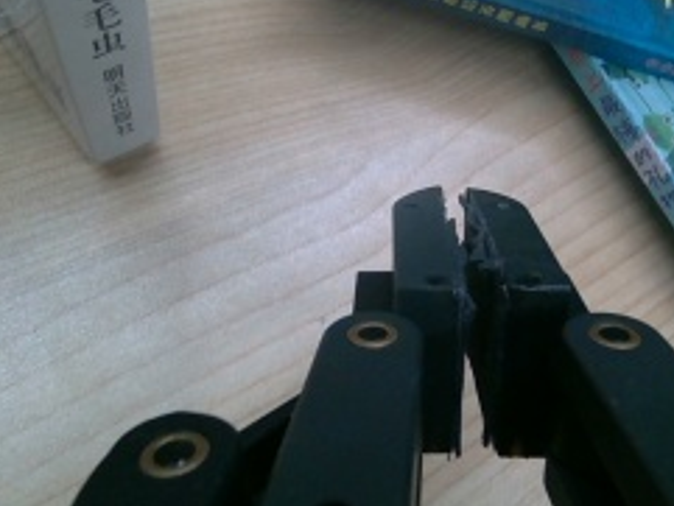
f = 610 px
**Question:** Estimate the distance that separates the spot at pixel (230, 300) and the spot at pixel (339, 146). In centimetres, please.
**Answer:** 4.8 centimetres

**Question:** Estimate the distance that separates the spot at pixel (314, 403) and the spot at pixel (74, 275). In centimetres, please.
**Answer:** 8.9 centimetres

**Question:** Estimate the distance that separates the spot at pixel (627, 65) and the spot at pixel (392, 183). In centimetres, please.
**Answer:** 7.2 centimetres

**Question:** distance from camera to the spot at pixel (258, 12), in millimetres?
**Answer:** 164 millimetres

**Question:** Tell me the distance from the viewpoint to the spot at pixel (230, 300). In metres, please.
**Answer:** 0.139 metres

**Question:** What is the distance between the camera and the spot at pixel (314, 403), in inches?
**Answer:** 2.5 inches

